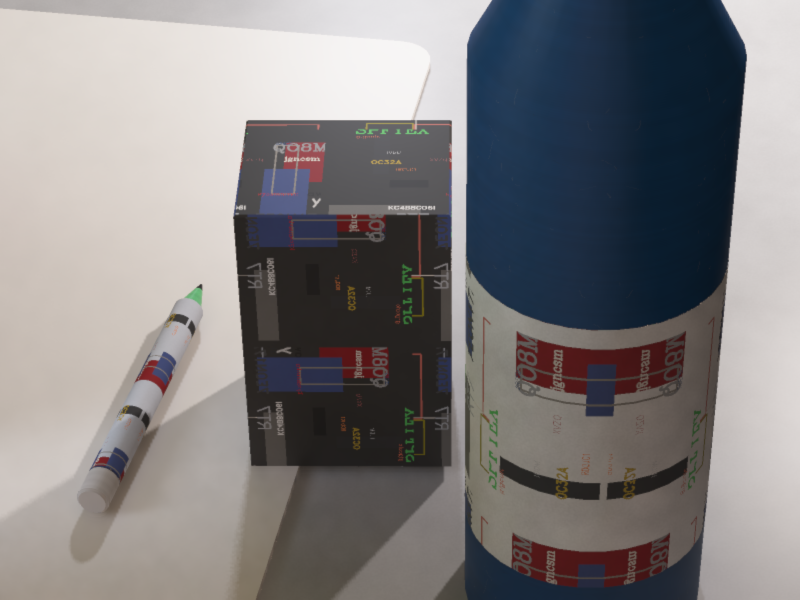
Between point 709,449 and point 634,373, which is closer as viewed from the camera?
point 634,373

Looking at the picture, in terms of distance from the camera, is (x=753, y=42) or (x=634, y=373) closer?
(x=634, y=373)

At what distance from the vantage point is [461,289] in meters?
1.004

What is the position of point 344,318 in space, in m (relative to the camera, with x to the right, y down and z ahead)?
(-0.021, 0.007, 0.862)

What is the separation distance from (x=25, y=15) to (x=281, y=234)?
405 millimetres

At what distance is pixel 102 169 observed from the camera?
1077 mm

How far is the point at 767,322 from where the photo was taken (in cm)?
98.2

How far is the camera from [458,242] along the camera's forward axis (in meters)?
1.032

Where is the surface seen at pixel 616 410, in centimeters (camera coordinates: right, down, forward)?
(7.1, 3.6, 75.1)

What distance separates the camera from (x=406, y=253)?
84.2 centimetres

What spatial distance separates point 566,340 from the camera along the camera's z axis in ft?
2.410

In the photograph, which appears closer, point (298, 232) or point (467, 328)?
point (467, 328)

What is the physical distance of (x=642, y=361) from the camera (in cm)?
74.0

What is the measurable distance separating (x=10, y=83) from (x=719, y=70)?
534 millimetres

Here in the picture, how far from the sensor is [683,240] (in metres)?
0.717

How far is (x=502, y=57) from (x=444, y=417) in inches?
8.99

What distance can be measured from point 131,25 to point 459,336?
0.307 metres
